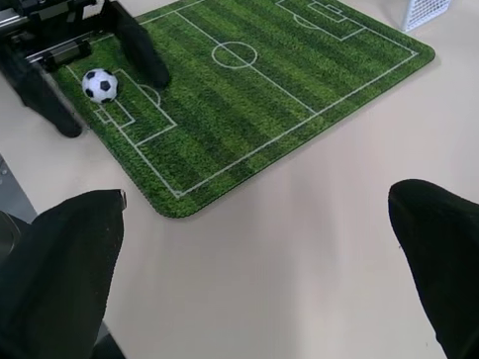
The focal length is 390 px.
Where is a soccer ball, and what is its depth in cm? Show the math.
Position in the image: (100, 84)
Endpoints: (82, 86), (117, 86)
Span in pixels = 117 - 82 = 35 px
Physical span: about 2.2 cm
Distance from the camera = focal length * physical span / span in pixels = 390 * 2.2 / 35 = 24.5 cm
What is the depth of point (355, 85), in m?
0.265
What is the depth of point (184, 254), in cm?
18.8
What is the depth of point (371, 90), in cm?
26.1
